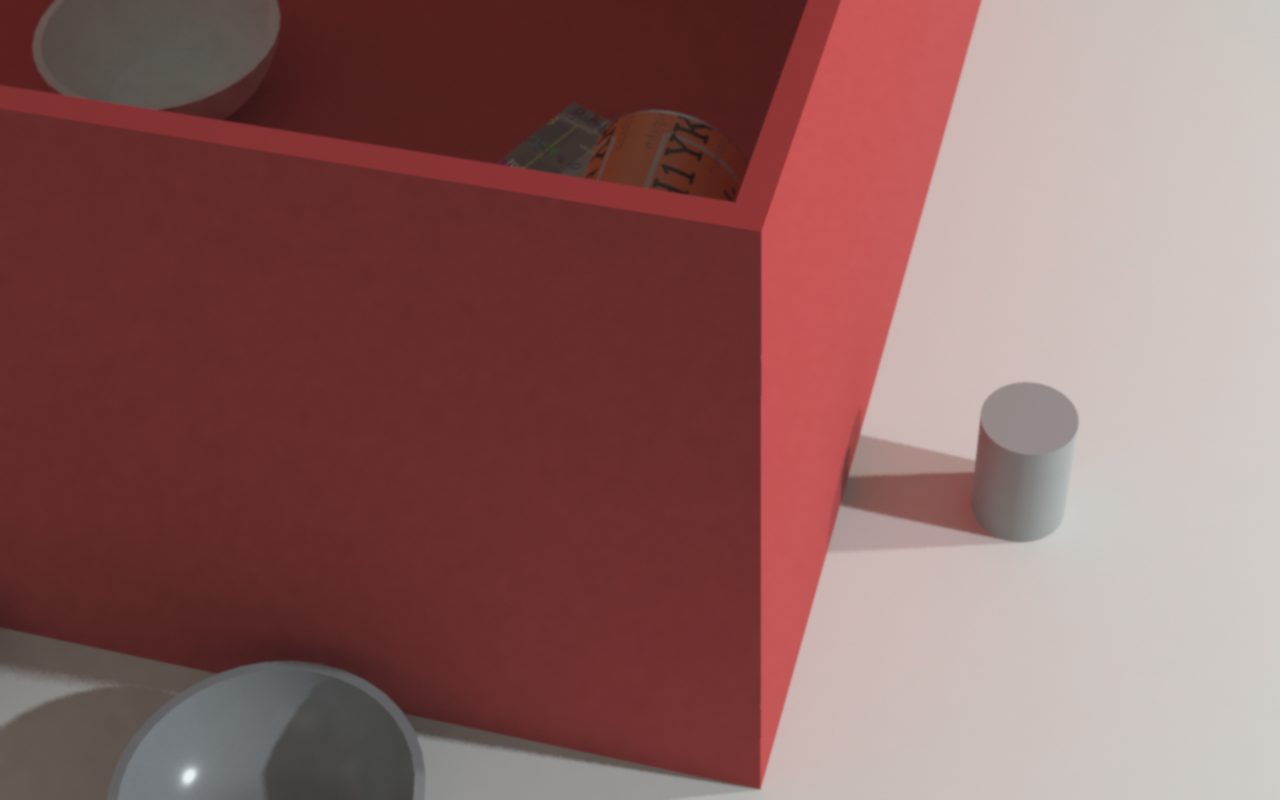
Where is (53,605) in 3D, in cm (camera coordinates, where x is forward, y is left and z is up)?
(68.8, 17.5, -6.1)

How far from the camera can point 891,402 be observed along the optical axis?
2.474 feet

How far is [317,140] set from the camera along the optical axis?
51.9 centimetres

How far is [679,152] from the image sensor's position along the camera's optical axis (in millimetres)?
720

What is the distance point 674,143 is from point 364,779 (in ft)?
0.719

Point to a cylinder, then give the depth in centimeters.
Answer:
(1023, 461), 68.5 centimeters

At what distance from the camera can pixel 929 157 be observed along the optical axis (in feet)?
2.640

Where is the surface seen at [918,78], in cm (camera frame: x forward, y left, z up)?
(73.0, -8.8, 10.2)

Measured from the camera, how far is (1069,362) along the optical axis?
76.3 centimetres

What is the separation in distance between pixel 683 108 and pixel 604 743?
0.926ft

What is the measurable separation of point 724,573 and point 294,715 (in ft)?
0.495

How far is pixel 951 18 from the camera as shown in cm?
79.5

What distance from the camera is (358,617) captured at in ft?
2.124

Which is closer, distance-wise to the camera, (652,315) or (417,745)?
(652,315)

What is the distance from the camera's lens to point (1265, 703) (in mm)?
670

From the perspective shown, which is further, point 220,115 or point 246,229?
point 220,115

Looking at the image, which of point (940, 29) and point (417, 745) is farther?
point (940, 29)

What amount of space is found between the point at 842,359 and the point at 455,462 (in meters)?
0.138
